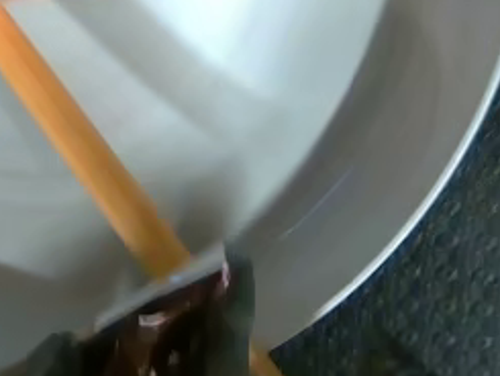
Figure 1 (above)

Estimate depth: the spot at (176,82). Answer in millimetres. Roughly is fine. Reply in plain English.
Depth: 130 mm.
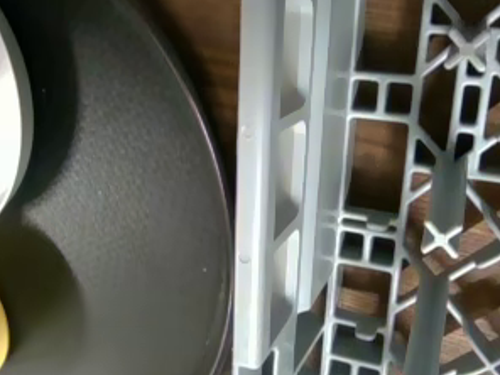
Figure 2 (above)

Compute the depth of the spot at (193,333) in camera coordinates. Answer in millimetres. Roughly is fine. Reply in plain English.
Its depth is about 316 mm.
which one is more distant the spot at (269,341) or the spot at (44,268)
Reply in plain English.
The spot at (44,268) is further.
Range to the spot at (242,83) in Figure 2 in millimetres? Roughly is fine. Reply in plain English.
The depth is 153 mm.
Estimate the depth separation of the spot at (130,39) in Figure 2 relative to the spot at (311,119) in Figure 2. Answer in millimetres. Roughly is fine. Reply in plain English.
Approximately 85 mm.
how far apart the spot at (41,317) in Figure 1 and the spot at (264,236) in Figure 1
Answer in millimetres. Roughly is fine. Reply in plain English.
That's roughly 53 mm.
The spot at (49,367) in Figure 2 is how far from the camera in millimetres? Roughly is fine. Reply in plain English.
That's 373 mm.
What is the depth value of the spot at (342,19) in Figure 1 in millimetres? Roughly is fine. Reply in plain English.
Close to 120 mm.
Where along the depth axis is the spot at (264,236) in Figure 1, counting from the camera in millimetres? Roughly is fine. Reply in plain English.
Somewhere near 127 mm.
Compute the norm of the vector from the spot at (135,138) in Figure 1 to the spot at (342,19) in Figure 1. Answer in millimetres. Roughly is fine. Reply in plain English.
The distance is about 47 mm.
